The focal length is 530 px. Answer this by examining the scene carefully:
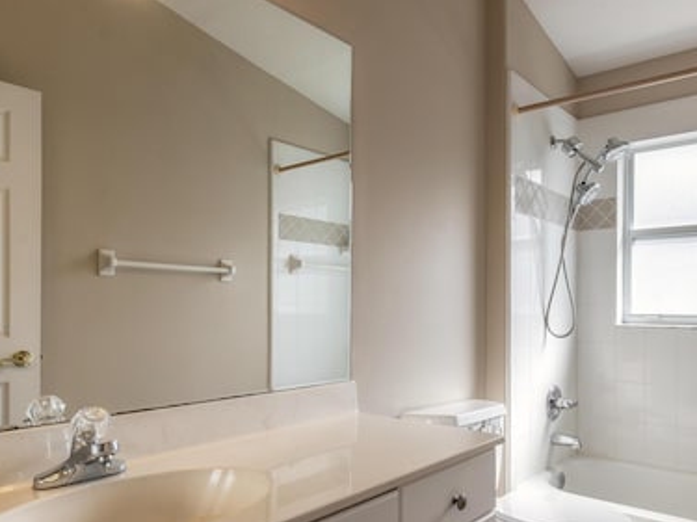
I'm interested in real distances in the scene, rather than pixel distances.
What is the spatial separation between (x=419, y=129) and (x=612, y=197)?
4.60 feet

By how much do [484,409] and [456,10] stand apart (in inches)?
59.9

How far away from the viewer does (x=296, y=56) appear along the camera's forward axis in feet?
5.00

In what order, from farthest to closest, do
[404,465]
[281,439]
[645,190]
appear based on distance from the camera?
1. [645,190]
2. [281,439]
3. [404,465]

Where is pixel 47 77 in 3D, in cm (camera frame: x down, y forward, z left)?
(-33, 112, 54)

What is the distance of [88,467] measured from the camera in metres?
0.99

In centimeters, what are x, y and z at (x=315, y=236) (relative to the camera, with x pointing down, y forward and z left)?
(-6, 153, 8)

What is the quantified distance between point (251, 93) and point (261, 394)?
2.50ft

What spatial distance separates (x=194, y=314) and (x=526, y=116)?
1.72m

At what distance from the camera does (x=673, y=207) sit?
2.53m

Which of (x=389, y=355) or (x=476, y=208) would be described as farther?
(x=476, y=208)

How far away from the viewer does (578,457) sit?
8.36ft

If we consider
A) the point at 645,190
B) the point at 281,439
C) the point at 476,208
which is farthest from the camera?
the point at 645,190

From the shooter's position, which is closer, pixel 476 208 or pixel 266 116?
pixel 266 116

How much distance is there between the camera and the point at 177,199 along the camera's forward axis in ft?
4.22

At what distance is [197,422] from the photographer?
4.06 ft

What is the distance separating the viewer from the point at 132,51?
1246mm

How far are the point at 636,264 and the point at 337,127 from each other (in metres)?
1.92

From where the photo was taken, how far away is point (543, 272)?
2404 millimetres

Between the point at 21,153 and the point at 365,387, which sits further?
the point at 365,387

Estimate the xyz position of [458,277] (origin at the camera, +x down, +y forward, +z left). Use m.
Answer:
(0.07, 2.02, -0.43)

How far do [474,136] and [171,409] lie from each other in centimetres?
155

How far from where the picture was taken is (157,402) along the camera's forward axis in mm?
1190
